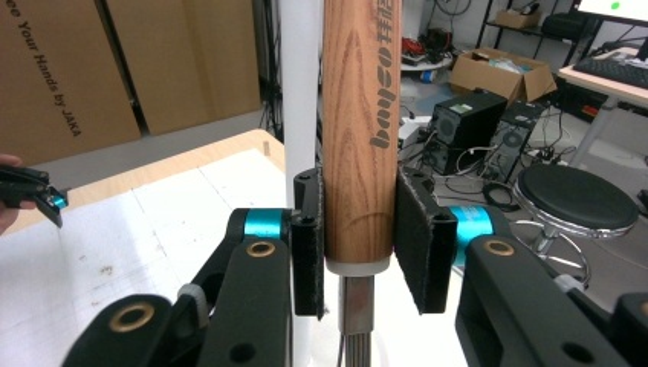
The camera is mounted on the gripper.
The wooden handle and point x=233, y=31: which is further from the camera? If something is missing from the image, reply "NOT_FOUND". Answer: Point x=233, y=31.
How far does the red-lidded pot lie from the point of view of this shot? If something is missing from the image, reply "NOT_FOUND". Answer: NOT_FOUND
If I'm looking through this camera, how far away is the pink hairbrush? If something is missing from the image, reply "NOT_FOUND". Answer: NOT_FOUND
